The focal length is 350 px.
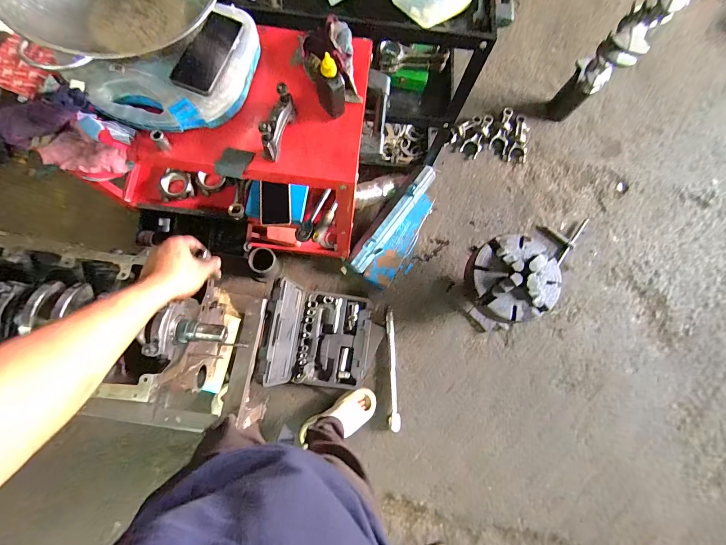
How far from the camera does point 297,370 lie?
48.82 inches

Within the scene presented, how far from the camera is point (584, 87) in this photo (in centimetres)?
132.4

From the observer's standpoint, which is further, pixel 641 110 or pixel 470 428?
pixel 641 110

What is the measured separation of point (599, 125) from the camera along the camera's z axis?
5.184 feet

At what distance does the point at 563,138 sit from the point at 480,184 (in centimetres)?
45.3

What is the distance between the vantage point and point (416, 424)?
1.285 meters

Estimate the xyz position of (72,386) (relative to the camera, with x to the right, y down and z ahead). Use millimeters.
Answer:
(-268, 105, 320)

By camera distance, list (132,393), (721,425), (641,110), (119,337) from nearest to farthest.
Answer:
(119,337) < (132,393) < (721,425) < (641,110)

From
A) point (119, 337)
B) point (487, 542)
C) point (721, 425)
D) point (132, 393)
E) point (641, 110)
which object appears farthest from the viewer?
point (641, 110)

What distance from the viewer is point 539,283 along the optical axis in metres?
1.175

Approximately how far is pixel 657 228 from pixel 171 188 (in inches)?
74.37

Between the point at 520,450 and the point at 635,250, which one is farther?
the point at 635,250

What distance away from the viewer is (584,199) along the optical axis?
150.4 centimetres

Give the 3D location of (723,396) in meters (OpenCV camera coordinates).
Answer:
(1.471, 0.504, 1.411)

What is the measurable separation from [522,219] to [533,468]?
0.974 m

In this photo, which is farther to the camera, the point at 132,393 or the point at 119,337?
the point at 132,393

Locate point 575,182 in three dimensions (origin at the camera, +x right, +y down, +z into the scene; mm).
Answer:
(933, -396, 1521)

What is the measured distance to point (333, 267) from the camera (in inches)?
54.18

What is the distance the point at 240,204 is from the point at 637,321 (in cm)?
159.4

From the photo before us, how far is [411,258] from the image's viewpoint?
141.2 centimetres

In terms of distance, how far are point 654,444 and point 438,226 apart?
1.180 meters

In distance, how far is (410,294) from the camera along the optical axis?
1358 millimetres

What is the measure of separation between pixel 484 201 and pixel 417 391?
32.94 inches
